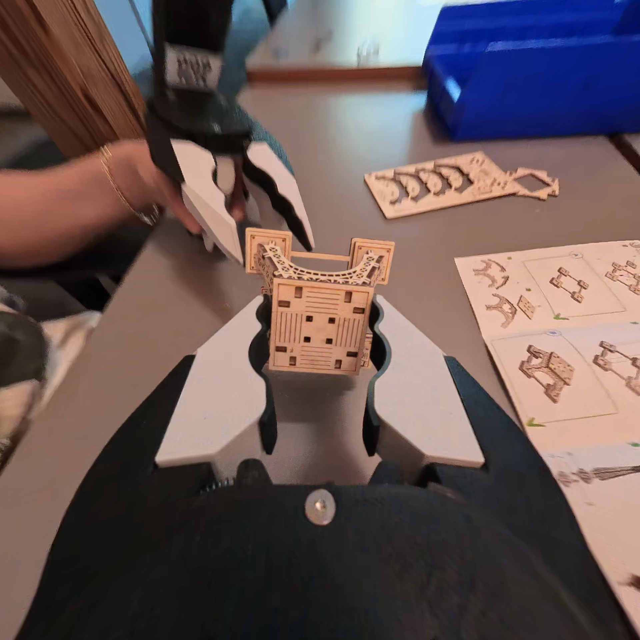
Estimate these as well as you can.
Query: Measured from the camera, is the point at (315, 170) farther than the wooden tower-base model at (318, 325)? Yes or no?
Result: yes
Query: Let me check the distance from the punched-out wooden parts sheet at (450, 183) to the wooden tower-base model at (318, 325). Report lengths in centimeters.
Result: 31.1 cm
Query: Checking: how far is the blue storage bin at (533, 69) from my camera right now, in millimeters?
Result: 312 mm
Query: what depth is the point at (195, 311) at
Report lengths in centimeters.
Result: 25.6 cm
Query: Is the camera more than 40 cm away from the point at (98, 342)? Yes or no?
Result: no
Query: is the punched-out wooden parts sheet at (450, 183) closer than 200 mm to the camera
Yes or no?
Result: no
